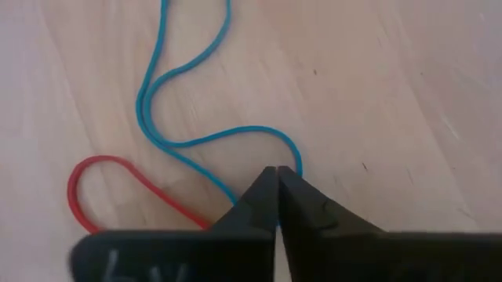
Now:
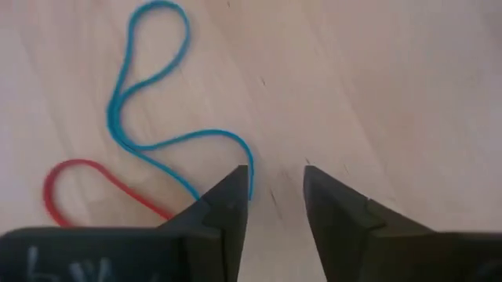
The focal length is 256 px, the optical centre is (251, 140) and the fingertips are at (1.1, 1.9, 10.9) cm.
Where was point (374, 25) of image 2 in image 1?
out of view
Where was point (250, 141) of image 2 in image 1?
[297, 139]
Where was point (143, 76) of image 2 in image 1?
[176, 63]
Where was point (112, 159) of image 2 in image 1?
[141, 156]
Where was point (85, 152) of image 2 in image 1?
[112, 148]
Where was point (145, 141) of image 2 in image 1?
[178, 137]
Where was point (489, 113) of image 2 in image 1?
out of view
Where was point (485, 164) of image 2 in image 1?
out of view
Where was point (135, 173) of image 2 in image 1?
[166, 173]
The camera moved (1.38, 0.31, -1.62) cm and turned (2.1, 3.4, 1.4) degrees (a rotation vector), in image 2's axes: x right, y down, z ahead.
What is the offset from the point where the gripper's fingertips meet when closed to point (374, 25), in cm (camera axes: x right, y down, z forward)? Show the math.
In image 1: out of view, so can't triangulate
Depth by eye: about 14.0 cm
Right of the camera = (x - centre x) * depth / focal length = (374 - 251) * 14.0 / 256 = 6.7 cm
Down from the camera = (y - centre y) * depth / focal length = (25 - 140) * 14.0 / 256 = -6.3 cm
Offset = (right, down, depth) - fingertips = (6.7, -6.3, 14.0) - (1.1, 1.9, 10.9) = (5.6, -8.2, 3.1) cm
Between the fingers? no
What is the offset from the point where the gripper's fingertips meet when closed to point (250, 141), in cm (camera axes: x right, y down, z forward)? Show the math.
In image 1: (297, 139)
Lens distortion: small
Corrected for the turn = (297, 139) rotated by (-2.1, -3.4, -1.4) degrees = (282, 147)
Parallax in x = 282 - 250 = 32 px
Pixels from centre = 282 - 251 = 31 px
Depth = (focal length * move right - pixels from centre * move ahead) / parallax = (256 * 1.38 - 31 * (-1.62)) / 32 = (353.28 - (-50.22)) / 32 = 403.5 / 32 = 12.6 cm
Right of the camera = (x - centre x) * depth / focal length = (250 - 251) * 12.6 / 256 = 0.0 cm
Down from the camera = (y - centre y) * depth / focal length = (141 - 140) * 12.6 / 256 = 0.0 cm
Offset = (right, down, depth) - fingertips = (0.0, 0.0, 12.6) - (1.1, 1.9, 10.9) = (-1.1, -1.9, 1.7) cm
Between the fingers? no
